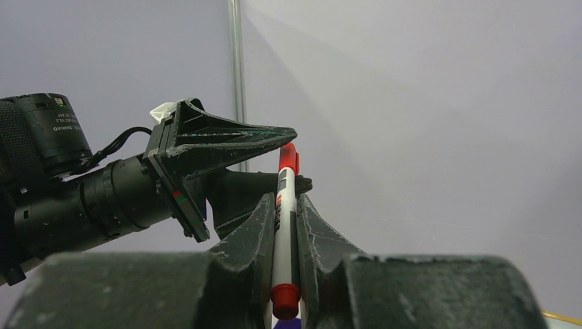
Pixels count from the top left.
**Question:** Where along the depth axis is the spot at pixel (244, 96), counting from the camera? I need it in inches. Number only.
**Answer:** 40.6

**Question:** Where along the depth axis is the spot at pixel (366, 177), counting from the camera? I need it in inches. Number only.
**Answer:** 32.1

**Question:** Where along the depth axis is the spot at pixel (556, 297), counting from the camera? I need it in inches. Number only.
**Answer:** 23.9

**Question:** Where along the depth axis is the spot at pixel (399, 80), counting from the camera? I need it in inches. Number only.
**Answer:** 29.1

**Question:** Where along the depth axis is the spot at pixel (114, 165), counting from the camera? I need it in inches. Number only.
**Answer:** 8.9

**Question:** Where along the depth axis is the spot at pixel (265, 119), counting from the camera? I need it in inches. Number only.
**Answer:** 39.1

**Question:** Quick one: depth of the spot at pixel (381, 253)? I need it in inches. Number only.
**Answer:** 31.9

**Question:** The spot at pixel (265, 119) from the spot at pixel (114, 165), distance? I need it in inches. Number only.
**Answer:** 30.9

